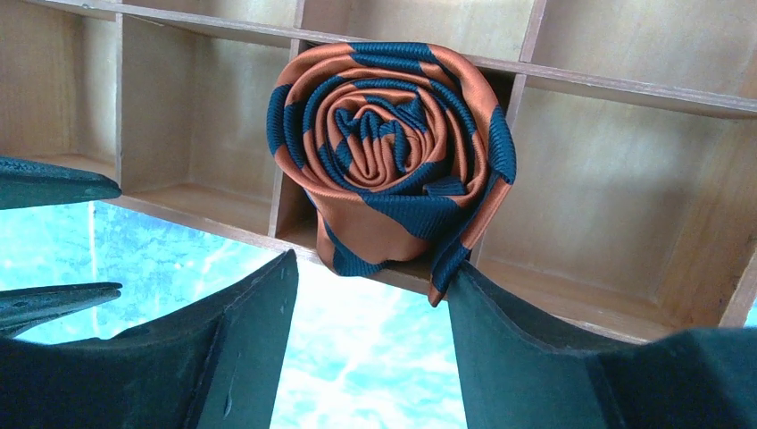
How far in front of the tool tip does the wooden tray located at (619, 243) sit along the gripper's axis, ignoring sideways offset? A rough figure will do.

~0.02 m

Left or right: where is the wooden tray relative to the jaws?

Right

